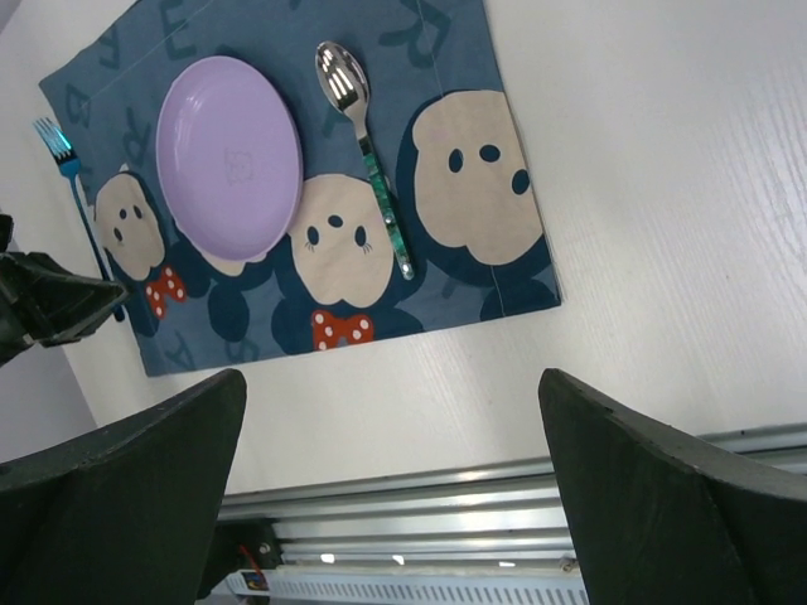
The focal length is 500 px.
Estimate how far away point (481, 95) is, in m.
0.380
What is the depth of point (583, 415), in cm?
11.5
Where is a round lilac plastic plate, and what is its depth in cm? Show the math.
Location: (228, 144)
Opposite edges: (222, 57), (235, 260)
Span in the image = √((235 - 222)² + (260 - 57)²) = 203 px
True span ≈ 19.8 cm
Distance = focal length · true span / span in the image = 500 · 19.8 / 203 = 48.8 cm
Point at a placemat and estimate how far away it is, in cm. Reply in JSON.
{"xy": [329, 289], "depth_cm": 49.9}
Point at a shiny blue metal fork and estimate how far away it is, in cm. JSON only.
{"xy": [59, 148], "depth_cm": 66.5}
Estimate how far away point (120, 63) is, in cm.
56.6
